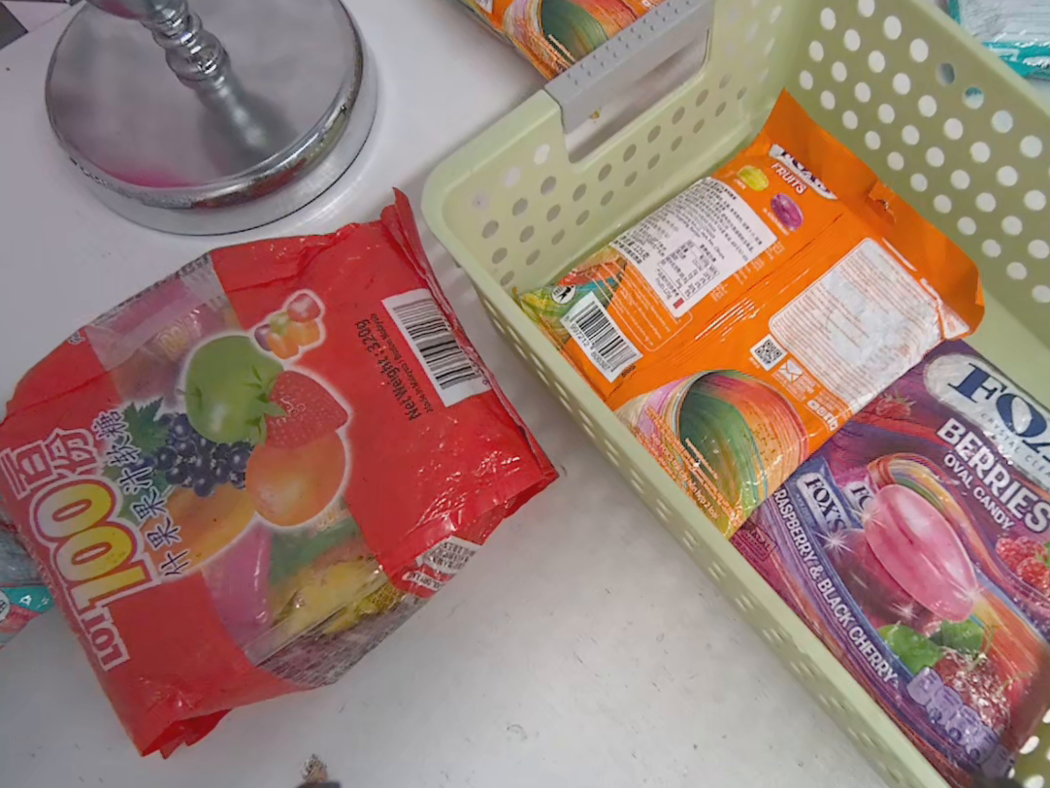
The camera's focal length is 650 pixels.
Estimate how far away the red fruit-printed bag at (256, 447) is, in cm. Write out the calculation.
True size ≈ 14.9 cm
Opposite edges: (165, 280), (368, 650)
Size in pixels = √((368 - 165)² + (650 - 280)²) = 422 px
Distance = focal length × true size / size in pixels = 650 × 14.9 / 422 = 23.0 cm
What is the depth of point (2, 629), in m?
0.235
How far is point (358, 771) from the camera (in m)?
0.250
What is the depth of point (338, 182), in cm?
32.7
